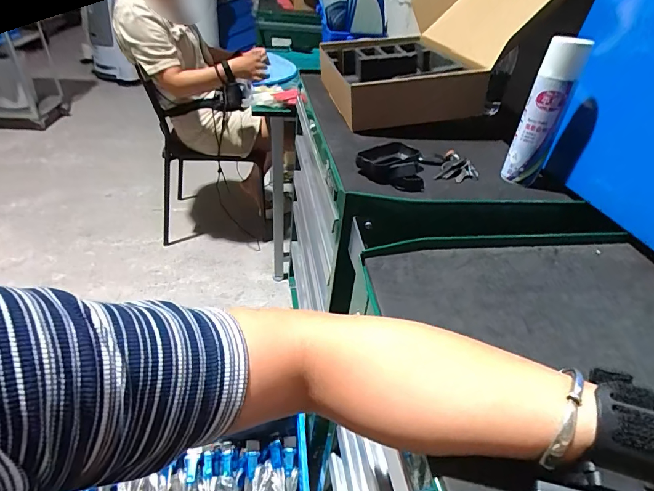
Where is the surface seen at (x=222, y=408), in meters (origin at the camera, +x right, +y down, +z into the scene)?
(-0.062, 0.097, 0.228)

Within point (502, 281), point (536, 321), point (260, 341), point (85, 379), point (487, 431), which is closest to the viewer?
point (85, 379)

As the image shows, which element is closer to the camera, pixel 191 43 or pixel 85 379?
pixel 85 379

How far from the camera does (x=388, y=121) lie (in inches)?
29.59

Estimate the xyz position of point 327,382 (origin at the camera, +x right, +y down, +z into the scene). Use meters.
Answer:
(0.000, 0.088, 0.247)

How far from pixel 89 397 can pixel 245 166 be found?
6.894ft

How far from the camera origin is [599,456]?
207 millimetres

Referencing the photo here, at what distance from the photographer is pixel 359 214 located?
20.02 inches

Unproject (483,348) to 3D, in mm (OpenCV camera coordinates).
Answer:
(102, 67, 249)

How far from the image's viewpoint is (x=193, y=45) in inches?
69.19

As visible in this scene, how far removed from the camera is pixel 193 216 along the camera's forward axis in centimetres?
220.1

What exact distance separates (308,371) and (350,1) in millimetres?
1702

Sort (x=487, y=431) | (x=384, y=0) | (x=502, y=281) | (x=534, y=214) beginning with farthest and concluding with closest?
(x=384, y=0) > (x=534, y=214) > (x=502, y=281) > (x=487, y=431)

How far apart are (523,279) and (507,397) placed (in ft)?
0.68

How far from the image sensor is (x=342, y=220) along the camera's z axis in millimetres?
528

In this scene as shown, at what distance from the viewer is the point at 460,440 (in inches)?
8.75

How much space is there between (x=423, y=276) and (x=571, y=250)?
0.21 metres

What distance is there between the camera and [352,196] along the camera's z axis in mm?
495

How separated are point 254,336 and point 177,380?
0.178 ft

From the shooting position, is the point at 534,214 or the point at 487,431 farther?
the point at 534,214

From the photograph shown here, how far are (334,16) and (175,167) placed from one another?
1.00 metres

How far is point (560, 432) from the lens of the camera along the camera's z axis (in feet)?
0.69
